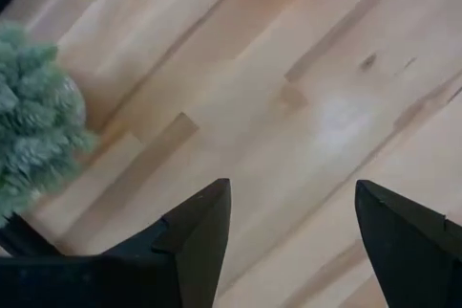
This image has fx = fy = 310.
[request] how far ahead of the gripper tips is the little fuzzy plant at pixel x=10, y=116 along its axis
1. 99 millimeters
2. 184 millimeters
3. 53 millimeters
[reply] 1
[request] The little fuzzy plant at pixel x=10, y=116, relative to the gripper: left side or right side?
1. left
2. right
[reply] 1
